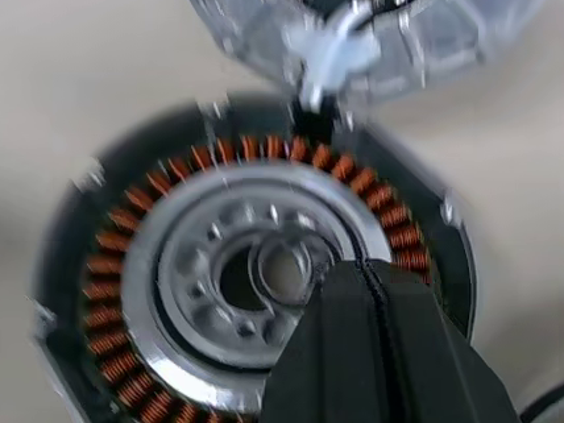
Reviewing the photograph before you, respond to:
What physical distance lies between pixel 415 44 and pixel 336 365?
0.274 feet

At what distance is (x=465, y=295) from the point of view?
4.21 inches

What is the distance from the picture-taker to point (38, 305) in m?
0.104

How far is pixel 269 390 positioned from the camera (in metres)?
0.066

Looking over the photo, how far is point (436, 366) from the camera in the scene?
0.062 metres

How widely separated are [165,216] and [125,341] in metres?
0.029

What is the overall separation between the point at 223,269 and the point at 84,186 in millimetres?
36

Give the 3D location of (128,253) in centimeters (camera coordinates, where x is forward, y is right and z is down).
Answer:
(11.5, -3.3, 0.9)

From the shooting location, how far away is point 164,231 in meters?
0.116

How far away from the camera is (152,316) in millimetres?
107

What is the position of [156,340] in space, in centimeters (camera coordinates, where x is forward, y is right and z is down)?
(10.5, -2.5, 2.6)

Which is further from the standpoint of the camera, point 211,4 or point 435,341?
point 211,4

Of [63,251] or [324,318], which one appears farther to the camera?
[63,251]

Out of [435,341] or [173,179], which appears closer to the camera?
[435,341]

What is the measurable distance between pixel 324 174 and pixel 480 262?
0.049 meters

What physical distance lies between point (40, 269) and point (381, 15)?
9.3cm

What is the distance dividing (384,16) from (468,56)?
0.021m

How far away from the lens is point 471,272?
10.7 centimetres

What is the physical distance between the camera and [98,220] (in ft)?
0.389

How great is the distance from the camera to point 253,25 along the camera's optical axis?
4.96 inches

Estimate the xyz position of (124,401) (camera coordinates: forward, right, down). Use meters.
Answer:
(0.101, -0.030, 0.037)
